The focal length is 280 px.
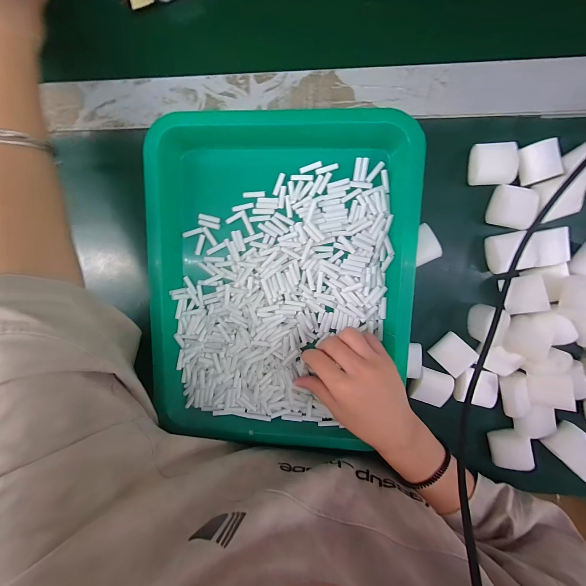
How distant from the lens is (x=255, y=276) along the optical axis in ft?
0.967

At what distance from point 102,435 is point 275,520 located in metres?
0.140

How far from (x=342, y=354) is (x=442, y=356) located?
0.390ft

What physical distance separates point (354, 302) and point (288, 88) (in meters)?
0.228

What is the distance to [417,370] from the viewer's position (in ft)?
0.941

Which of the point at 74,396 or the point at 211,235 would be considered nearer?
the point at 74,396

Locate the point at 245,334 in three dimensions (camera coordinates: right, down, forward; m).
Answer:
(-0.051, 0.045, 0.296)

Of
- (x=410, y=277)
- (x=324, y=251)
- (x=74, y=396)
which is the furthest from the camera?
(x=324, y=251)

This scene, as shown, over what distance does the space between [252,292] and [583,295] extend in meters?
0.311

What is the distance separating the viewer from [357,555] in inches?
7.78

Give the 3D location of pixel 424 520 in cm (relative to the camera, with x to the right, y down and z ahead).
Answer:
(10.6, 18.4, 22.2)

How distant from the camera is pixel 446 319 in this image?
12.00 inches

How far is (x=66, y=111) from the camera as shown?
30.5cm

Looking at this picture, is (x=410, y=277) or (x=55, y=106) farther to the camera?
(x=55, y=106)

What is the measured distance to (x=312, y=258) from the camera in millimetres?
289

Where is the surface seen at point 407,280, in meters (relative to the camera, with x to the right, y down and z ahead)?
(0.110, -0.012, 0.264)

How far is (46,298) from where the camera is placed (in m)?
0.197

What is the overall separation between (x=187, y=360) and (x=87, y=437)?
0.422ft

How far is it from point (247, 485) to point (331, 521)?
0.074m

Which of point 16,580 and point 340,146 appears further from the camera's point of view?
point 340,146

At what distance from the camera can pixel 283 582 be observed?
173 millimetres

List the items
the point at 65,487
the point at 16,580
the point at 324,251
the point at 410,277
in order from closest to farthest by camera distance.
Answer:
1. the point at 16,580
2. the point at 65,487
3. the point at 410,277
4. the point at 324,251

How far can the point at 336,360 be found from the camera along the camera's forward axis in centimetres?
25.1
